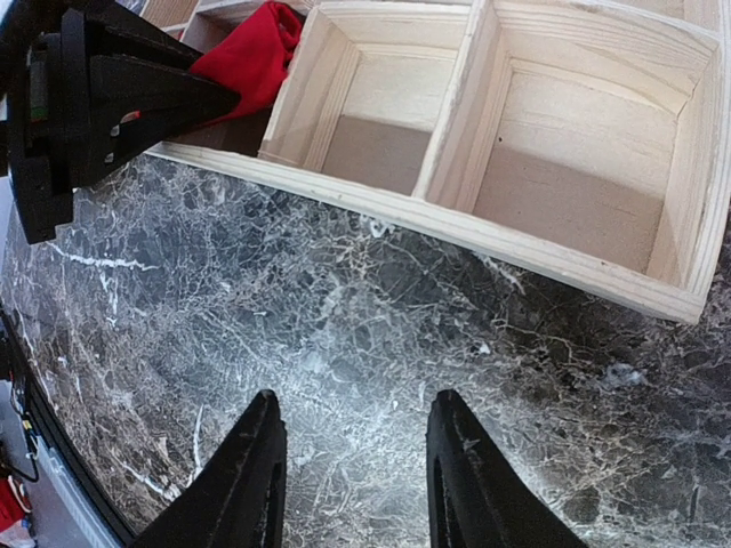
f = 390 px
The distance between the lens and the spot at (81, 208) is 31.7cm.
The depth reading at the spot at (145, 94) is 11.3cm.
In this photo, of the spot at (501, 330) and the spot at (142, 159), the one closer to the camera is the spot at (501, 330).
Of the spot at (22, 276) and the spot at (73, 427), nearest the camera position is the spot at (73, 427).
